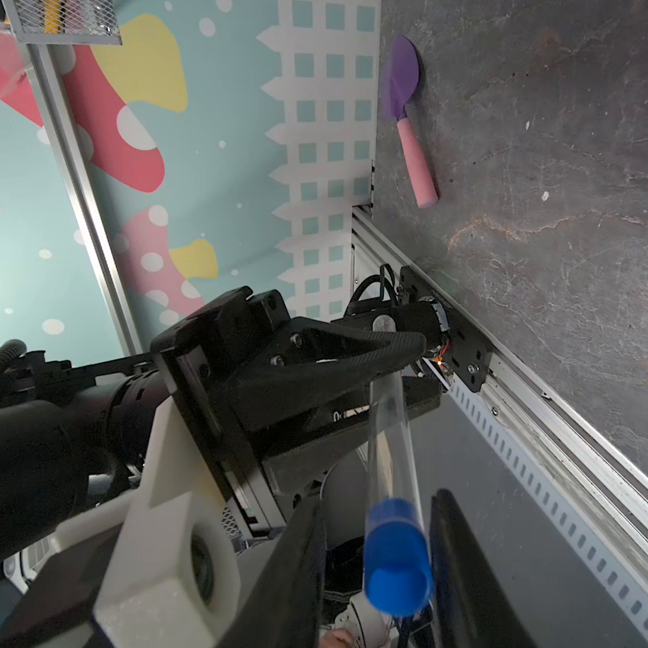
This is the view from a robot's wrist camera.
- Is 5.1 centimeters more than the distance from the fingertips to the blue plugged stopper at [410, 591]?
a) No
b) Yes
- b)
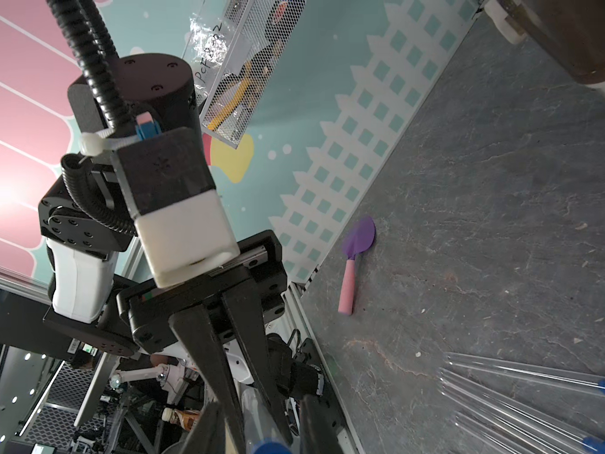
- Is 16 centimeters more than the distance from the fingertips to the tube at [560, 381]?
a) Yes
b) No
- b)
